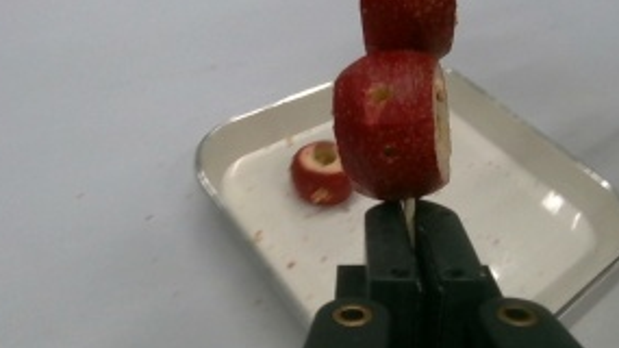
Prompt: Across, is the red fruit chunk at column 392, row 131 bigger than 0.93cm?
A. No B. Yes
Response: B

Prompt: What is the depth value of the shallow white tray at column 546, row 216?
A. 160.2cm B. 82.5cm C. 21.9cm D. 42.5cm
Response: C

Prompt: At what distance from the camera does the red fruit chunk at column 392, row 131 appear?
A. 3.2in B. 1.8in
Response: A

